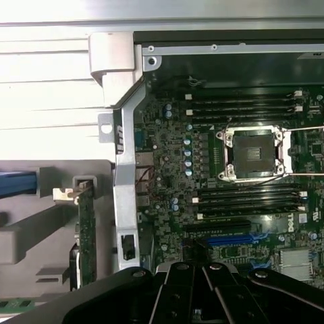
Input: What's the distance to the gpu located at (85, 236) from the camera position?
(A) 0.316 m (B) 0.161 m
Output: (A)
Input: Which has the lower depth value, the motherboard located at (168, 154) or point (161, 296)?
(A) the motherboard located at (168, 154) (B) point (161, 296)
Output: (B)
Input: is the camera less than 0.9 m away from point (41, 276)
(A) No (B) Yes
Output: (B)
